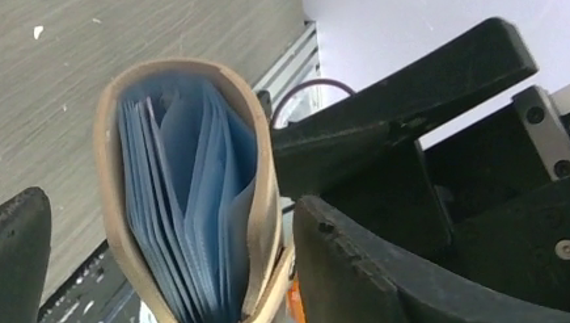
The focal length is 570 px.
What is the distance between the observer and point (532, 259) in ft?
0.619

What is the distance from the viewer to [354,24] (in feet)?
2.854

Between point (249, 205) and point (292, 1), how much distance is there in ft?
2.320

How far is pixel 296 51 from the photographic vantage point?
84.4 cm

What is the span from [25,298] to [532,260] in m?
0.148

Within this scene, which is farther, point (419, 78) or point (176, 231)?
point (419, 78)

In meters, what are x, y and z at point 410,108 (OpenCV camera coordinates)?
(0.040, -0.018, 0.197)

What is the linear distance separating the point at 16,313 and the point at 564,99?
17.9 cm

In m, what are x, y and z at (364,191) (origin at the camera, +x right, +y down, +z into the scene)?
(0.029, 0.011, 0.225)

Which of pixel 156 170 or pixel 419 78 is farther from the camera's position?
pixel 419 78

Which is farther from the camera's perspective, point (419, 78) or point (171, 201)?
point (419, 78)

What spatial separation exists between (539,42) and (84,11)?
61.6cm

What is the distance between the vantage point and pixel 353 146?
0.204 meters

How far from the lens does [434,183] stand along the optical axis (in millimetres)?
222

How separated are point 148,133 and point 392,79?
0.094 meters

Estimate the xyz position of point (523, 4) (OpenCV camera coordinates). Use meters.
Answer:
(0.299, -0.202, 0.779)

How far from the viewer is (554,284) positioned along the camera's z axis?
18.5cm

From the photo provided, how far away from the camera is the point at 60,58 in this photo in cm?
39.7

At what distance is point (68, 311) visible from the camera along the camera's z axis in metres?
0.443

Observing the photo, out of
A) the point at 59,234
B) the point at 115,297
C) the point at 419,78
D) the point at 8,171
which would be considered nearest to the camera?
the point at 419,78

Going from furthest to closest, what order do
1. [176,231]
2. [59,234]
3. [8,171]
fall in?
[59,234] > [8,171] > [176,231]

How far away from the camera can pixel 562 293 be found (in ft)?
0.600
